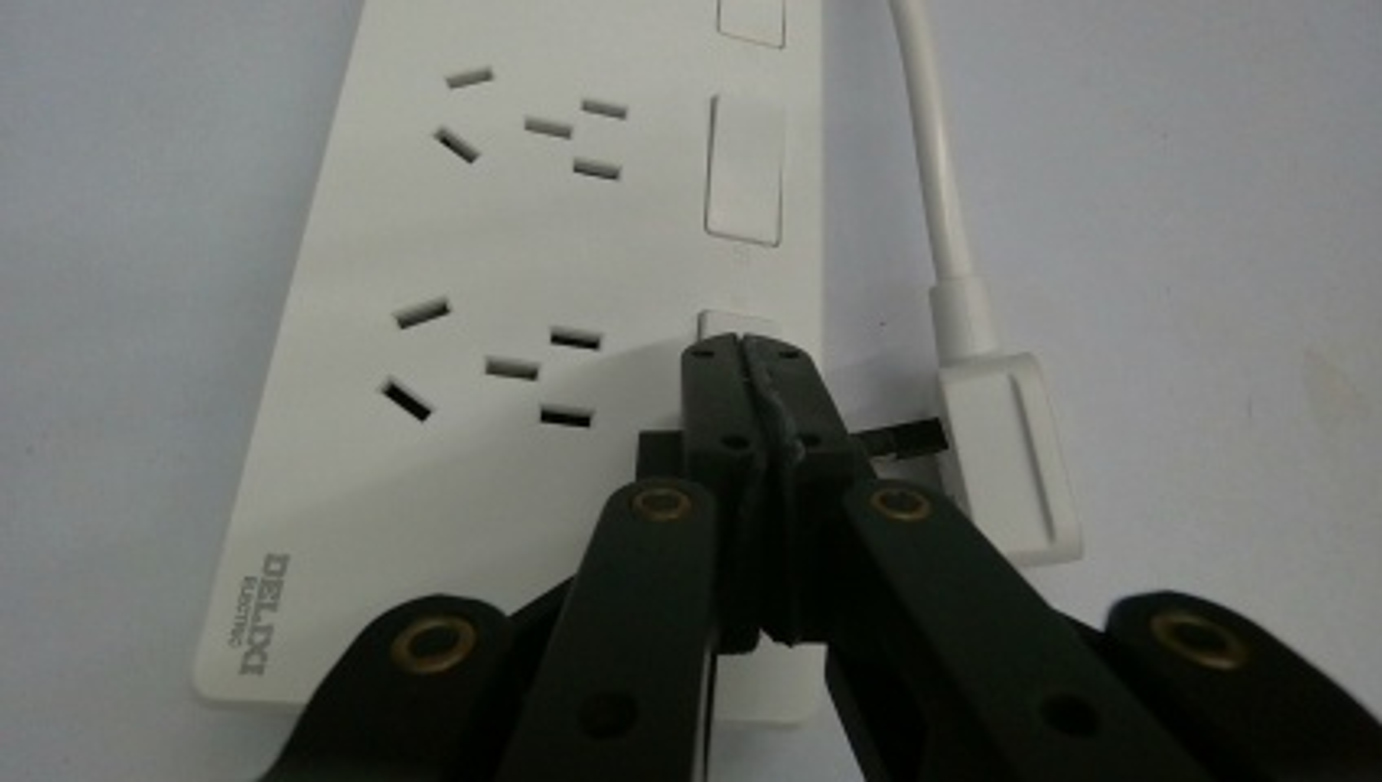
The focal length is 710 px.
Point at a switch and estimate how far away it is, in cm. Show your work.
Position in the image: (744, 122)
Endpoints: (708, 169), (780, 172)
Size in pixels = sqrt((780 - 708)**2 + (172 - 169)**2) = 72 px
Physical size ~ 1.4 cm
Depth = focal length * physical size / size in pixels = 710 * 1.4 / 72 = 13.8 cm
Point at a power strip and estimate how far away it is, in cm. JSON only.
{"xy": [568, 203], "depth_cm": 11.9}
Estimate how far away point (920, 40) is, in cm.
15.1
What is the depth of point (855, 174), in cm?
16.6
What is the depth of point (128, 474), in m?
0.114
